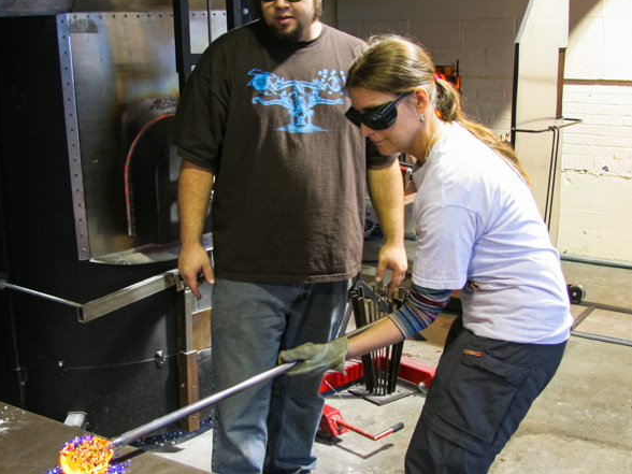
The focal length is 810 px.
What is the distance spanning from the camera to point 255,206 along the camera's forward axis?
2.27 m

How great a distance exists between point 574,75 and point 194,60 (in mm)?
3588

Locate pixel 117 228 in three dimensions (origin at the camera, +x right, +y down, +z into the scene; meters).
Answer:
(-0.73, -0.03, 2.96)

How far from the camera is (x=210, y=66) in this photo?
7.49ft

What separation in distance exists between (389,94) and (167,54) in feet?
4.64

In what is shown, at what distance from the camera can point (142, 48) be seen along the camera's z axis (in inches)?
114

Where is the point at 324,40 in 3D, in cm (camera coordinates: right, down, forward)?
(2, -57, 235)

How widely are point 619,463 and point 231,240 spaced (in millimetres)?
1801

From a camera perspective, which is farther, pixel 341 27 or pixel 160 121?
pixel 341 27

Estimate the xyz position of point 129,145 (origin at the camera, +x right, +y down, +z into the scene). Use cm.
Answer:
(-67, -33, 291)

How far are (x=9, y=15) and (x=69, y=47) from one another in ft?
0.91

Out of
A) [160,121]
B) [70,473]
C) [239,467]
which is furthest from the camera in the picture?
[160,121]

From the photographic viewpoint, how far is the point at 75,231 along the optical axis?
2.89 m

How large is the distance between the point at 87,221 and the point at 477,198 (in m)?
1.63

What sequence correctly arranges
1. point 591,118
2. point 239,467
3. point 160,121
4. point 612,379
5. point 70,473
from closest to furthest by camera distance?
point 70,473, point 239,467, point 160,121, point 612,379, point 591,118

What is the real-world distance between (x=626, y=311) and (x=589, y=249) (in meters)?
1.19

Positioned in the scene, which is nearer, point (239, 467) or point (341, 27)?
point (239, 467)

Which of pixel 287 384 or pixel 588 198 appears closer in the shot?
pixel 287 384

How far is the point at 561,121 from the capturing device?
197 inches

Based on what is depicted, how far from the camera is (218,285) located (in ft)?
7.74

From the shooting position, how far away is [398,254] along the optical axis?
2.39 metres

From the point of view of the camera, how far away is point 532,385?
1.90 meters

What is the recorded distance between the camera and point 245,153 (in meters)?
2.27
